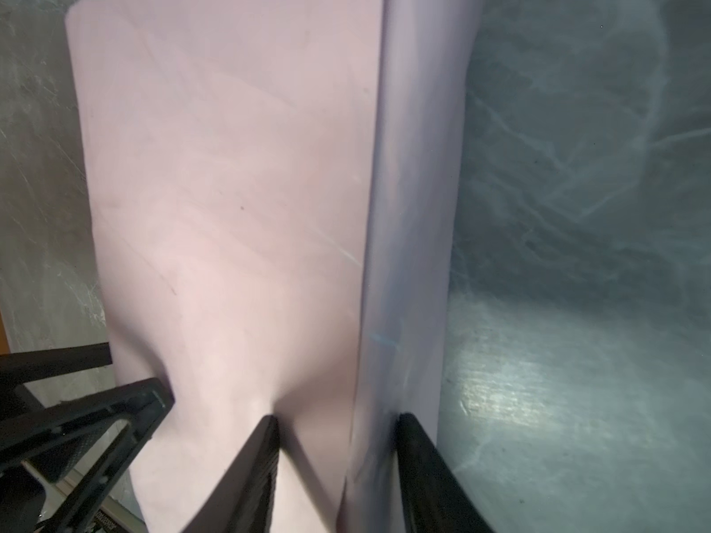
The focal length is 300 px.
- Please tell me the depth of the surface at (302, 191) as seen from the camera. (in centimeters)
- 7.2 centimeters
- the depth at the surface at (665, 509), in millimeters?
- 122 millimeters
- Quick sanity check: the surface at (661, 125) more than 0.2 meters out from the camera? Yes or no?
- no
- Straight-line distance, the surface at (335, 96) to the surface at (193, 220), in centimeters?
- 5.6 centimeters
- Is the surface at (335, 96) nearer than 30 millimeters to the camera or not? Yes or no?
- no
